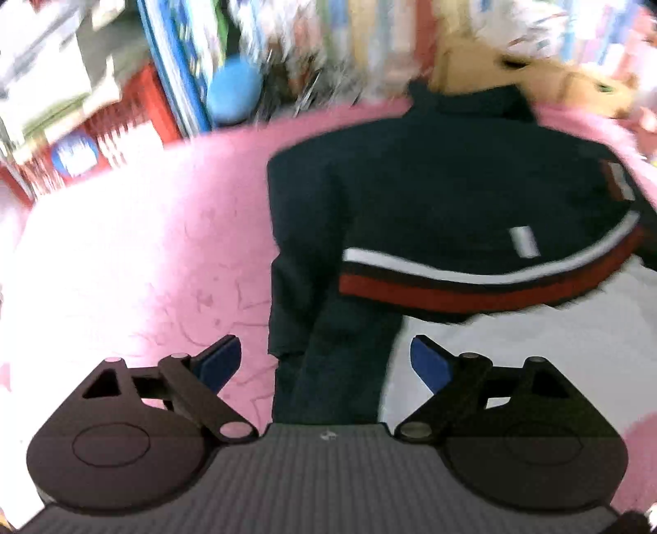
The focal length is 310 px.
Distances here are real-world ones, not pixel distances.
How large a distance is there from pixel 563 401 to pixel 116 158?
448mm

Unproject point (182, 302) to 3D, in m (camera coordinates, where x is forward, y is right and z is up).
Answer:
(0.207, -0.106, -0.024)

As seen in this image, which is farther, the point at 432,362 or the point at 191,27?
the point at 191,27

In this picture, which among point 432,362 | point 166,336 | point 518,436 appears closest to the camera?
point 518,436

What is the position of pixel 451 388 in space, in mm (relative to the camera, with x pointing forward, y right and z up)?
(75, 33, -32)

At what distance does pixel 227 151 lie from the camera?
28.6 centimetres

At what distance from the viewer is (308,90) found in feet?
1.048

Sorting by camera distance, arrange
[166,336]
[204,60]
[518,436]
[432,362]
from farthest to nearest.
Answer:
[204,60] > [166,336] > [432,362] > [518,436]

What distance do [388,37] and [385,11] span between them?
3.8cm

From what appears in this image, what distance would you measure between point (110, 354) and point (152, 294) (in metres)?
0.060

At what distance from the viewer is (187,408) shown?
6.8cm

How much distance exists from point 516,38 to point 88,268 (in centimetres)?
56.7

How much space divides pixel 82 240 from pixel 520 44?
573 millimetres

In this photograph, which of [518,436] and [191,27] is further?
[191,27]

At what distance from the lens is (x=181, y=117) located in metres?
0.301

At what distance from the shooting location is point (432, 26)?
0.272 metres

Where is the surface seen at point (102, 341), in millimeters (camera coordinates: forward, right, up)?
(193, -179, -56)

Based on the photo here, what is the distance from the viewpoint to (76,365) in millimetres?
181

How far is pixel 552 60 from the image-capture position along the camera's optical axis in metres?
0.266

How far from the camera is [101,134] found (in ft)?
0.908

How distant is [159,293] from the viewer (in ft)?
0.694

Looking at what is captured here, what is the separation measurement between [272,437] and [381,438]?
2.3cm

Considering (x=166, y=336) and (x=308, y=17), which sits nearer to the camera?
(x=166, y=336)
